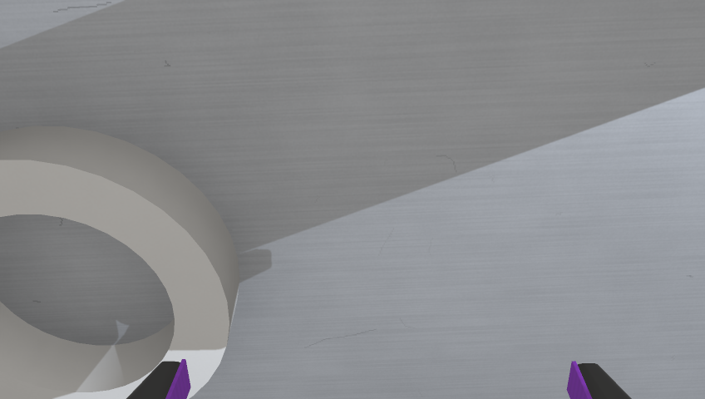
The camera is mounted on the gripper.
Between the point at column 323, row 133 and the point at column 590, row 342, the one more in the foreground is the point at column 323, row 133.
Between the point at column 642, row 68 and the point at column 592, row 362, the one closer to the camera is the point at column 642, row 68.
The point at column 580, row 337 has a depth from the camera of 24.3cm.
